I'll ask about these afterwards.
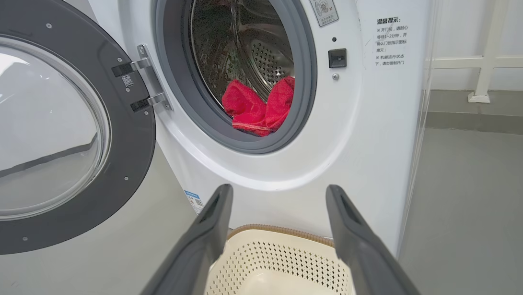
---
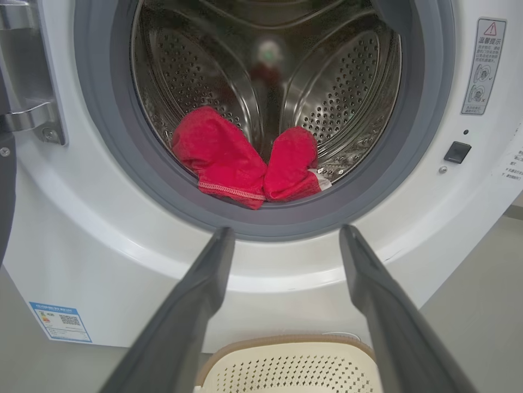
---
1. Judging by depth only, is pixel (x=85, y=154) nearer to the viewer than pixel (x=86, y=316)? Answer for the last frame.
Yes.
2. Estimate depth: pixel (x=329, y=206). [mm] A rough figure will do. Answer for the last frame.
I'd say 339 millimeters.
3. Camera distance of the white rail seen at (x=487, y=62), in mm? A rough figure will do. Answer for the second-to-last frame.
Approximately 914 millimeters.
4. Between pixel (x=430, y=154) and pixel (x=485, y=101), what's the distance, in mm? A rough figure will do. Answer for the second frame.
It comes to 71 millimeters.
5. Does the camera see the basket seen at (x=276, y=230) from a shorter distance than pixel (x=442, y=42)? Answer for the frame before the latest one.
Yes.
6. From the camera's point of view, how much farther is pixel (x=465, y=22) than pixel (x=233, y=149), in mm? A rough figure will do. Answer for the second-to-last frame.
Close to 439 millimeters.
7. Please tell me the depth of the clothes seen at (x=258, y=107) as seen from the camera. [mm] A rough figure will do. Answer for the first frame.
I'd say 538 millimeters.
